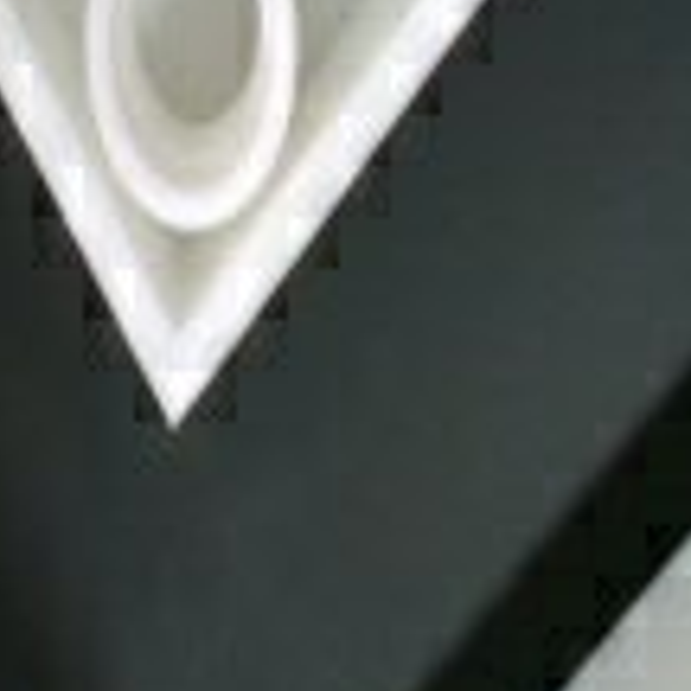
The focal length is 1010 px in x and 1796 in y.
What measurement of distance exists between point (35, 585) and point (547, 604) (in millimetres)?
102

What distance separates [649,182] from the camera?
7.76 inches

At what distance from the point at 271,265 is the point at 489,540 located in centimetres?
6.4

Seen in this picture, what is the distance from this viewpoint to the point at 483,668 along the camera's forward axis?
212 millimetres

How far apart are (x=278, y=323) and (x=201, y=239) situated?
2.2 cm

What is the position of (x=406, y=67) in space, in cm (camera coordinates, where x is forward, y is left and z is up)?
(16.5, -1.0, 2.5)

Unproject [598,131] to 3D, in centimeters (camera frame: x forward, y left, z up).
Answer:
(19.4, -4.7, 2.3)

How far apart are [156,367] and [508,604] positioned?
83 millimetres

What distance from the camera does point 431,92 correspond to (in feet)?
0.621

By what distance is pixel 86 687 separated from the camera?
20.1 centimetres

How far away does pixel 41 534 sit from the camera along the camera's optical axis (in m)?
0.193

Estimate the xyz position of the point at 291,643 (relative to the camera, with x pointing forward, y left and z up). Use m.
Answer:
(0.205, 0.011, -0.034)

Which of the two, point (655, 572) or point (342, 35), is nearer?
point (342, 35)

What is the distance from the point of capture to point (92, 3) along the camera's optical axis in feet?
0.523

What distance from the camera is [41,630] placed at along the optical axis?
0.197 meters

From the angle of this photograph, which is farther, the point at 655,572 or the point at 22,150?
the point at 655,572

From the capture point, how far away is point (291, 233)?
16.7cm

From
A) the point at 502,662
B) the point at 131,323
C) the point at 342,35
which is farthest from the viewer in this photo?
the point at 502,662

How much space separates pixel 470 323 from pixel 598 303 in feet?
0.081

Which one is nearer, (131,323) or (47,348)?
(131,323)

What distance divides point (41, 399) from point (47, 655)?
30mm

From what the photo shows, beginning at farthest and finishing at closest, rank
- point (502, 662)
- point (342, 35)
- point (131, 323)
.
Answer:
point (502, 662), point (342, 35), point (131, 323)

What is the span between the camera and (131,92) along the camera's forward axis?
17.1 centimetres
